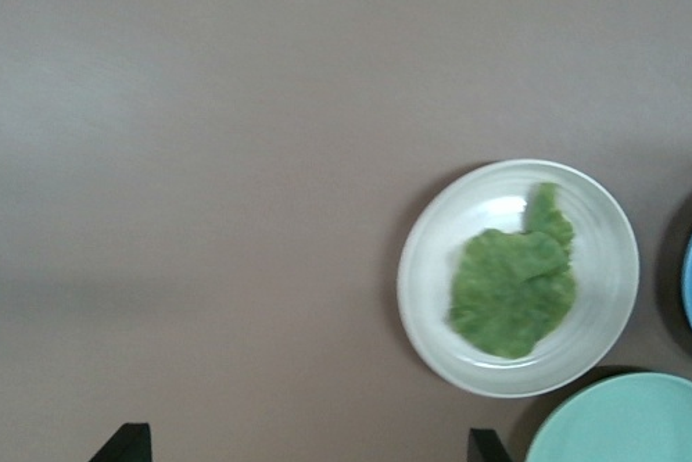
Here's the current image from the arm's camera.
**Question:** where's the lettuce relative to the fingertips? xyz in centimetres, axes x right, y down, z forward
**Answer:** 14.8, -3.5, 27.0

